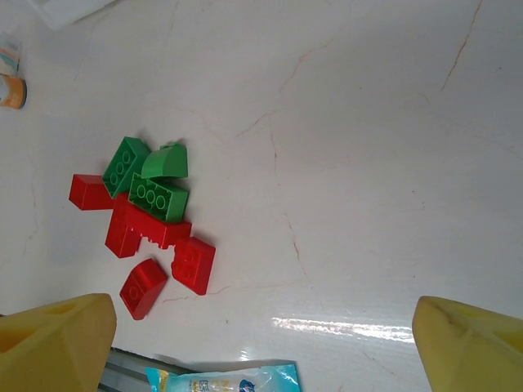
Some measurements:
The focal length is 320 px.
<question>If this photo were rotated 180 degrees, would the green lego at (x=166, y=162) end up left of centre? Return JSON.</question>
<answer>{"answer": "no"}</answer>
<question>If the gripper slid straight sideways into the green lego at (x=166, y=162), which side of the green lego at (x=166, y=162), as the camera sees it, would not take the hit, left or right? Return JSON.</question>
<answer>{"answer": "left"}</answer>
